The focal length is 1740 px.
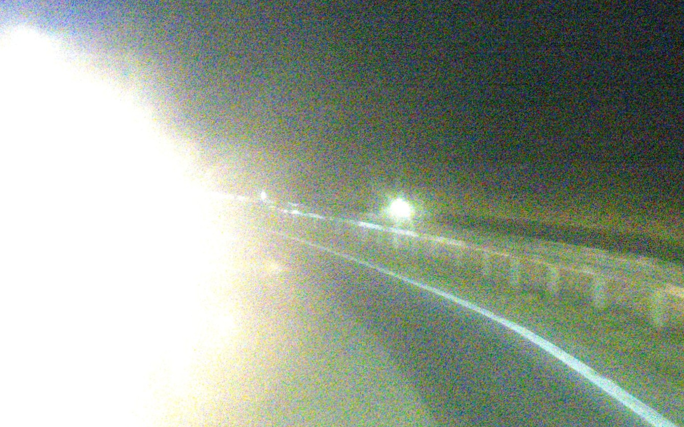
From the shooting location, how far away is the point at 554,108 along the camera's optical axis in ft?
120

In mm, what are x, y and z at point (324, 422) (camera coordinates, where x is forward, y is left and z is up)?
(11347, 110, -1353)

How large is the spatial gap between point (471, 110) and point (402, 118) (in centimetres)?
1122

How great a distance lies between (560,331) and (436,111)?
3265cm

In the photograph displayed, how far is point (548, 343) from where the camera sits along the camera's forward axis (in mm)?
16651

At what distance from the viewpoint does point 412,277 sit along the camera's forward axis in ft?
89.0

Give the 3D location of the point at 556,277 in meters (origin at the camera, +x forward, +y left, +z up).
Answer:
(25.13, -3.10, -0.92)

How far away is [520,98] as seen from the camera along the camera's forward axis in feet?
128

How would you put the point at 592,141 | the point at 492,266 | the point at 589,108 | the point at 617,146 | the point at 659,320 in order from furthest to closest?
1. the point at 589,108
2. the point at 592,141
3. the point at 617,146
4. the point at 492,266
5. the point at 659,320

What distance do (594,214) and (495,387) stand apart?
14074mm

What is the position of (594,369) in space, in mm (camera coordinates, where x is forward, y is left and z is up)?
(14228, -2060, -1268)

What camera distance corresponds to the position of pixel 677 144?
1065 inches

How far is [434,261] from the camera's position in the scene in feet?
96.2

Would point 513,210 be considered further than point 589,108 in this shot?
No

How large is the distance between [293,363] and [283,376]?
44.8 inches

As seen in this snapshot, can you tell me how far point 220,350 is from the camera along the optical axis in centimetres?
1594

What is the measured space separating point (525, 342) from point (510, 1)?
23471mm

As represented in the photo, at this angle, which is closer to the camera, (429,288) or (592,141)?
(429,288)

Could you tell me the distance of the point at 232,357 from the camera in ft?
51.3

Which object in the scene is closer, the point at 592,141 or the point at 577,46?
the point at 592,141

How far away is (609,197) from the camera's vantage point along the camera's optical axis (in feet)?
88.8

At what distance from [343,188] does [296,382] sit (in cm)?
3979

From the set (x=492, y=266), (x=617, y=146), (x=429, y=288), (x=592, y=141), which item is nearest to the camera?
(x=429, y=288)
